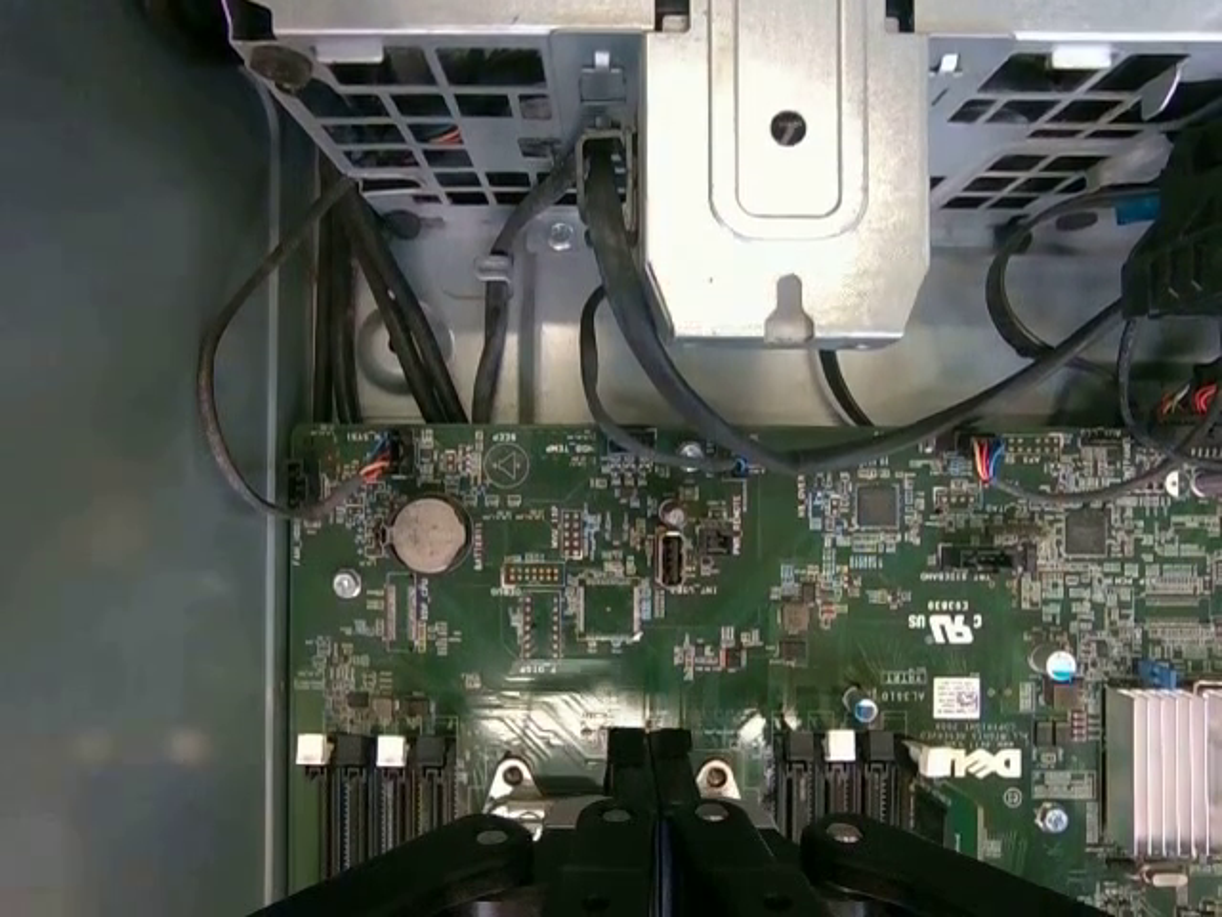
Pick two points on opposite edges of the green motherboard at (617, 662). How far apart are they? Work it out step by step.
Actual size ≈ 25.0 cm
Endpoints: (290, 652), (1208, 681)
Size in pixels = sqrt((1208 - 290)^2 + (681 - 652)^2) = 918 px
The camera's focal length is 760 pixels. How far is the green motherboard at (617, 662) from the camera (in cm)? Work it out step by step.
Distance from the camera = focal length * actual size / size in pixels = 760 * 25.0 / 918 = 20.7 cm
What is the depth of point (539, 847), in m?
0.11
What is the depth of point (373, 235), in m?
0.21
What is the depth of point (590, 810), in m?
0.11
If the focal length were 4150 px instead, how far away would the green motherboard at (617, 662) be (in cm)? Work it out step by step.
Distance from the camera = focal length * actual size / size in pixels = 4150 * 25.0 / 918 = 113.0 cm
